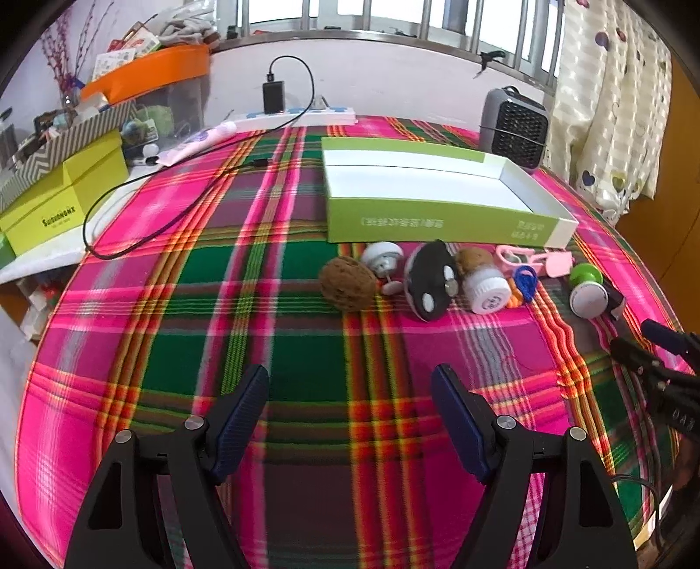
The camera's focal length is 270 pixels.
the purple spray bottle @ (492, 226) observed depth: no purple spray bottle in view
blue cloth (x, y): blue cloth not found
